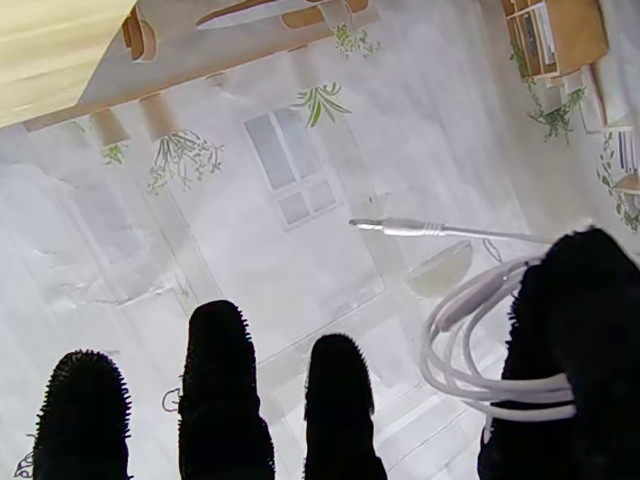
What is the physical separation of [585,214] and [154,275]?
2.772ft

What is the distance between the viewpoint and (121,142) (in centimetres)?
60.2

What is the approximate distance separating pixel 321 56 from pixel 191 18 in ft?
0.58

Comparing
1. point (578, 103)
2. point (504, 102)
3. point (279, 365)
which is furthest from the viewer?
point (578, 103)

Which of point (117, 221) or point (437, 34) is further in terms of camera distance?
point (437, 34)

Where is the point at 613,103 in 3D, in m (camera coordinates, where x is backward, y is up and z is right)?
(-1.034, 0.294, 0.632)

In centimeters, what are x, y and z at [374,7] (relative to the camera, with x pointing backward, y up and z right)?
(-75.5, 34.6, 8.3)

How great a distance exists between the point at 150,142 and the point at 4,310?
0.808 ft

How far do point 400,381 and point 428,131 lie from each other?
0.39m

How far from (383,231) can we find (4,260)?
0.47 meters

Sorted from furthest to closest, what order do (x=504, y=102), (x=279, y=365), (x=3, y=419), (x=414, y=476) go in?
(x=504, y=102)
(x=414, y=476)
(x=279, y=365)
(x=3, y=419)

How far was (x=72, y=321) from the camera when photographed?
1.891 feet

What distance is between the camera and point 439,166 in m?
0.78

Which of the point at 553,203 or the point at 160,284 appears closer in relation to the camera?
the point at 160,284

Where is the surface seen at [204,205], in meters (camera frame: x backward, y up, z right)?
(-0.636, 0.042, -0.143)

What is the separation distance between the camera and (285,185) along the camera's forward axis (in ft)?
2.22

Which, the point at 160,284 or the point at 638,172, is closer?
the point at 160,284

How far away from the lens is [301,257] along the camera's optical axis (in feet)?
2.24

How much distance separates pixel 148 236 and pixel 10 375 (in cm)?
21.2

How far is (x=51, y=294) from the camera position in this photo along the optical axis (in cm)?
56.9

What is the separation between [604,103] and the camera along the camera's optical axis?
3.350ft

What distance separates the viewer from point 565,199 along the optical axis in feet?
3.12

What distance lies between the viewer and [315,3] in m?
0.72
